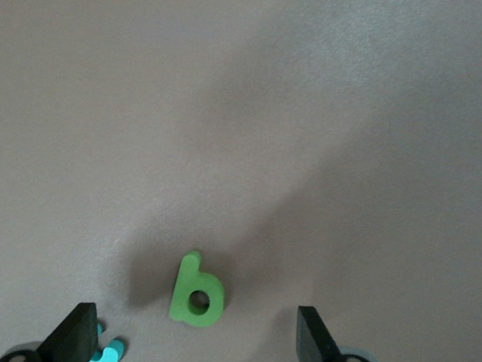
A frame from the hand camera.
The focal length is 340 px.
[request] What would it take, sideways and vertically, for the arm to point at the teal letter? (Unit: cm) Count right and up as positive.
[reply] -4.7, -1.9
